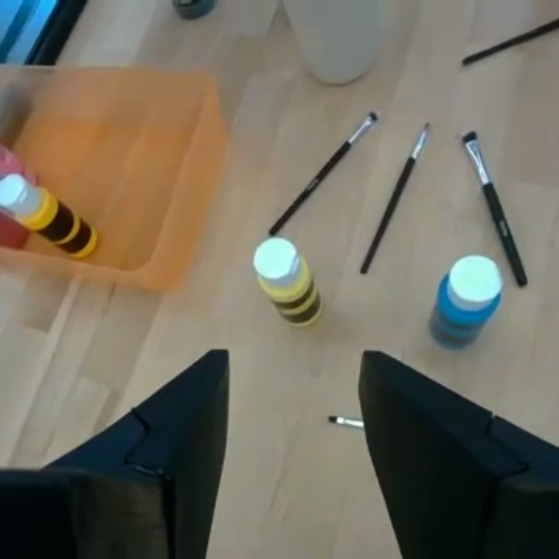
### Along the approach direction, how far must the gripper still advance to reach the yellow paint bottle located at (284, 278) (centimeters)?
18.9

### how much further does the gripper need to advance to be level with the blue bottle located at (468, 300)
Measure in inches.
6.0

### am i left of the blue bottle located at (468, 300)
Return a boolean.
True

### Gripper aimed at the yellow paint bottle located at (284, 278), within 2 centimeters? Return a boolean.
False

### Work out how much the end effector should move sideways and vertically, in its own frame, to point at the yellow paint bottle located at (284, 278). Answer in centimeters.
right: 1.2, down: 4.4

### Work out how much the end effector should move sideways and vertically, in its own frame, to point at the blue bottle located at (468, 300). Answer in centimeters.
right: 10.7, down: 4.4

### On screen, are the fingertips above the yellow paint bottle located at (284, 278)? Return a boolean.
False

